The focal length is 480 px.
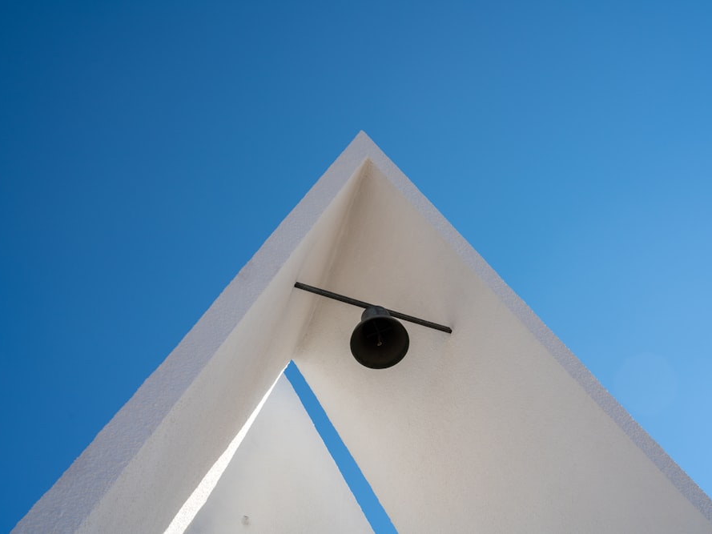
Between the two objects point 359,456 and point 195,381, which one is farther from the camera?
point 359,456

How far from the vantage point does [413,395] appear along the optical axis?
3775mm

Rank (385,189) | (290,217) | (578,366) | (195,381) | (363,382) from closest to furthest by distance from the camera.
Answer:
(195,381)
(578,366)
(290,217)
(385,189)
(363,382)

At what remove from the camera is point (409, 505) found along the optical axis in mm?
3949

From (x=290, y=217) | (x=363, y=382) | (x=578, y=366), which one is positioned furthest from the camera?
(x=363, y=382)

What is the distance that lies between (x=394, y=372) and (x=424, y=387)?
360 millimetres

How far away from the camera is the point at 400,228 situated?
3608 millimetres

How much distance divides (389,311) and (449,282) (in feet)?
1.54

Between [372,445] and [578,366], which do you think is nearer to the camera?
[578,366]

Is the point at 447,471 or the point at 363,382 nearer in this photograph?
the point at 447,471

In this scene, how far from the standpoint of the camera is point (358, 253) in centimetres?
410

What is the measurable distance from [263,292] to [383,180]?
154 centimetres

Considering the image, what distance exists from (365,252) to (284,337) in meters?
0.97

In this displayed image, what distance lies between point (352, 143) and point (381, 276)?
42.7 inches

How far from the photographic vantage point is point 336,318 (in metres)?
4.46

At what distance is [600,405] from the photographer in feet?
7.54

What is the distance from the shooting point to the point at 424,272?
11.4 ft

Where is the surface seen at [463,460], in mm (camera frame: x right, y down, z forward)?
(728, 1314, 3260)

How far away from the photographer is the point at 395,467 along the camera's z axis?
410 centimetres

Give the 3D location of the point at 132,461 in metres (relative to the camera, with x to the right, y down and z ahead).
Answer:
(-0.76, 0.67, 1.66)

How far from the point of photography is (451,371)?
11.1 ft

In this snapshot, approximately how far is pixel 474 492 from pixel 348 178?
2.31 meters

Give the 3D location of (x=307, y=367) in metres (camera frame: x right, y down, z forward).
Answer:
(-0.48, 1.02, 4.87)
